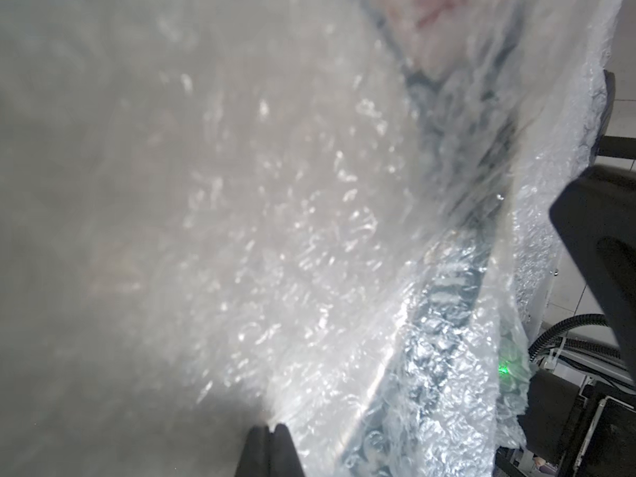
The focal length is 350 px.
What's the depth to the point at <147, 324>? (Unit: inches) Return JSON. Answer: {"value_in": 2.7}
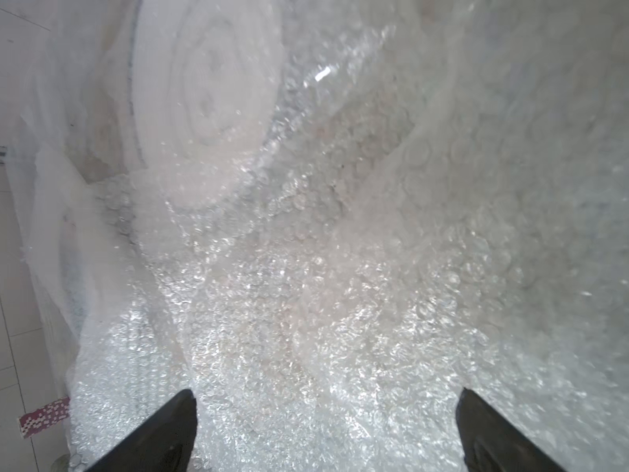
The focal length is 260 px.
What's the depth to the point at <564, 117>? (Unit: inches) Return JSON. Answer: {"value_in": 4.0}
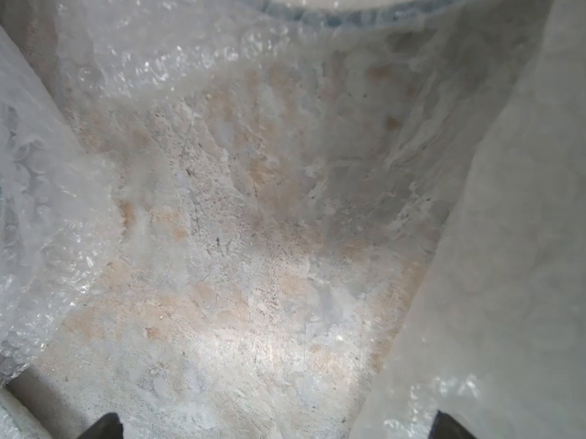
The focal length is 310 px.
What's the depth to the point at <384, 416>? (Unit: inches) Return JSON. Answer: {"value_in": 5.4}
